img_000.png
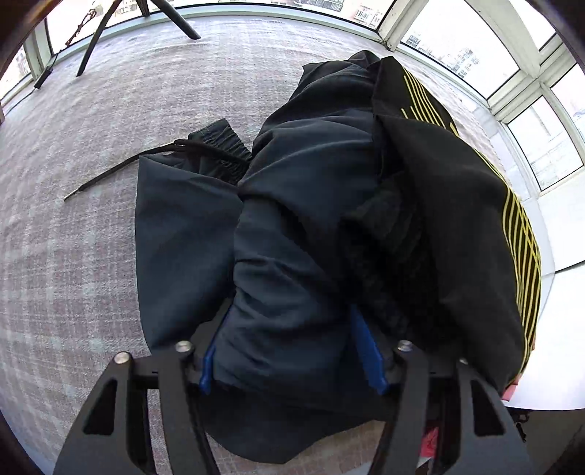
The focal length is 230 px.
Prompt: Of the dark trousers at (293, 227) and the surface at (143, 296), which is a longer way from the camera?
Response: the surface at (143, 296)

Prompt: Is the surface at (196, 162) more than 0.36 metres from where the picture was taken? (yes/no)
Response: no

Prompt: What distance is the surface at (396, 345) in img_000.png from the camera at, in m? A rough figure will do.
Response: 0.07 metres

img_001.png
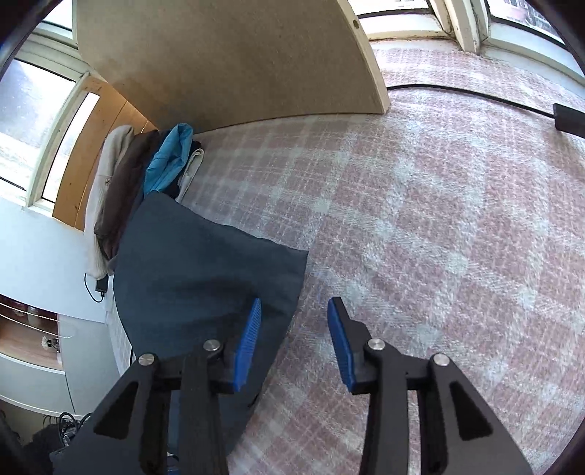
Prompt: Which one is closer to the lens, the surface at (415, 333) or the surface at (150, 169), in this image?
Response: the surface at (415, 333)

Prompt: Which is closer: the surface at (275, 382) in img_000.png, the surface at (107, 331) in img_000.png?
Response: the surface at (275, 382) in img_000.png

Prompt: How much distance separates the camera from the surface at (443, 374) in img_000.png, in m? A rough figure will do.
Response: 0.06 metres

